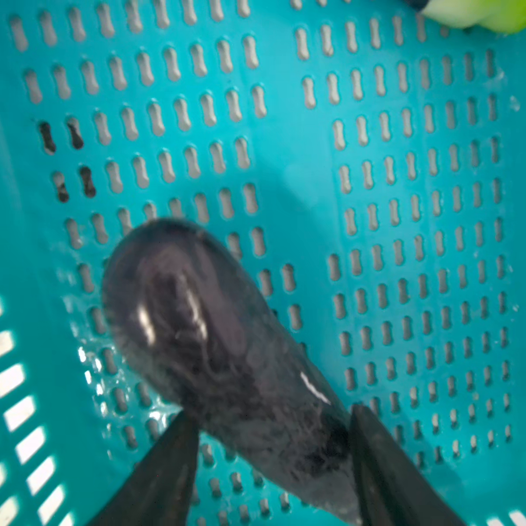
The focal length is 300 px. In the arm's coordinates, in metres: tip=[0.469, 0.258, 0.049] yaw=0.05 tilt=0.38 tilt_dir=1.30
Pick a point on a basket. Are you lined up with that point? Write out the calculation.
Basket: pixel (424, 205)
Where the gripper would land: (267, 423)
Error right in the image ≈ 0.066 m
Error up in the image ≈ 0.066 m
Image right, in the arm's axes = (cos(yaw), sin(yaw)) = (cos(0.05), sin(0.05)) = (0.999, 0.050)
Image up, in the arm's axes = (-sin(yaw), cos(yaw)) = (-0.050, 0.999)
Move = error right × image right + error up × image up = 0.066 × (0.999, 0.050) + 0.066 × (-0.050, 0.999) = (0.063, 0.069) m
Target = tip + move = (0.469, 0.258) + (0.063, 0.069) = (0.532, 0.327) m
Distance to move = √(0.063² + 0.069²) = 0.093 m
Lined up (within 0.02 m)? 0.093 ≥ 0.02, so no
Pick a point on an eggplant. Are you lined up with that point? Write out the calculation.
Eggplant: pixel (202, 328)
Where the gripper would land: (267, 423)
Error right in the image ≈ -0.018 m
Error up in the image ≈ 0.035 m
Image right, in the arm's axes = (cos(yaw), sin(yaw)) = (cos(0.05), sin(0.05)) = (0.999, 0.050)
Image up, in the arm's axes = (-sin(yaw), cos(yaw)) = (-0.050, 0.999)
Move = error right × image right + error up × image up = -0.018 × (0.999, 0.050) + 0.035 × (-0.050, 0.999) = (-0.020, 0.034) m
Target = tip + move = (0.469, 0.258) + (-0.020, 0.034) = (0.449, 0.292) m
Distance to move = √((-0.020)² + 0.034²) = 0.039 m
Lined up (within 0.02 m)? 0.039 ≥ 0.02, so no
